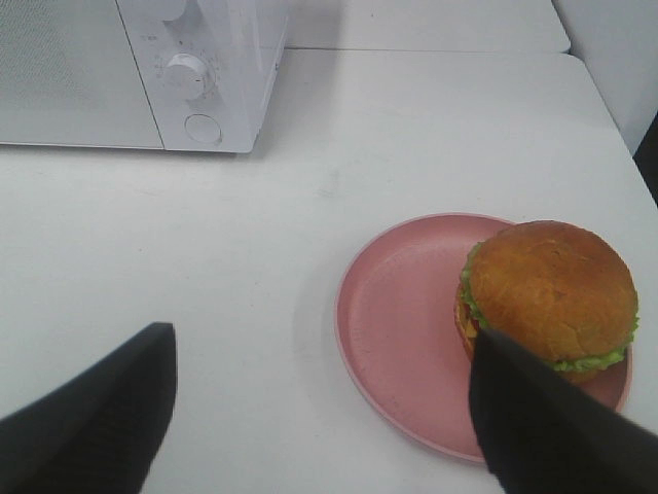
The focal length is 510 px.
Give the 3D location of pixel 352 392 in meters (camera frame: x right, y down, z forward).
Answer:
(0.016, 0.114, 0.358)

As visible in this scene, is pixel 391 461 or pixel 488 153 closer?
pixel 391 461

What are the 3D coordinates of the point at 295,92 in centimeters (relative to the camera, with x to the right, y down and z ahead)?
(-4.1, -16.5, 62.2)

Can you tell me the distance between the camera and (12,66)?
0.471 meters

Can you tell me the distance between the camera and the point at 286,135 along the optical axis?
566 mm

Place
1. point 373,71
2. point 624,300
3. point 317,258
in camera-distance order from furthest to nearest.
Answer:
point 373,71 → point 317,258 → point 624,300

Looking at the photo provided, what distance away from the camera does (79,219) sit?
0.486 metres

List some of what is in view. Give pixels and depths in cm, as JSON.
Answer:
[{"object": "pink plate", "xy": [411, 330], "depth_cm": 38.2}, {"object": "burger", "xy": [547, 293], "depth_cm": 29.1}]

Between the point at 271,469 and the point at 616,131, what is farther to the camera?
the point at 616,131

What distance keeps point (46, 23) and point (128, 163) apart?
14.9 centimetres

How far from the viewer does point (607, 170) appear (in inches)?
19.99

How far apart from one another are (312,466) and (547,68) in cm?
53.9

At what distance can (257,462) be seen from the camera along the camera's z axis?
32.9cm

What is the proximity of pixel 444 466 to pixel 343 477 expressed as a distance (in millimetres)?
63

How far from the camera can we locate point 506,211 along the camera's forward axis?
474 millimetres

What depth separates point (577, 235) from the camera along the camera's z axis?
0.311m

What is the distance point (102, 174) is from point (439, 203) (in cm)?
34.0

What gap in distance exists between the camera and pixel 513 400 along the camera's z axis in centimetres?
10.0
